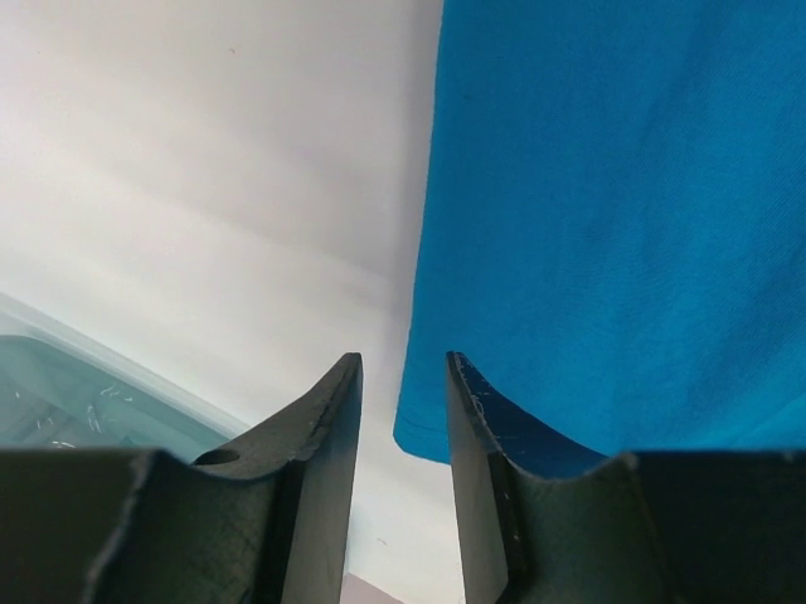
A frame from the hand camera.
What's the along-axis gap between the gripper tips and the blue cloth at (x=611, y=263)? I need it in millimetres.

12 millimeters.

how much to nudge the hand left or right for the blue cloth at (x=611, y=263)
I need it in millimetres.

From here, 57 millimeters to the right.

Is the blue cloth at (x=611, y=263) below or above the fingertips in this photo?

In the photo, the blue cloth at (x=611, y=263) is above the fingertips.

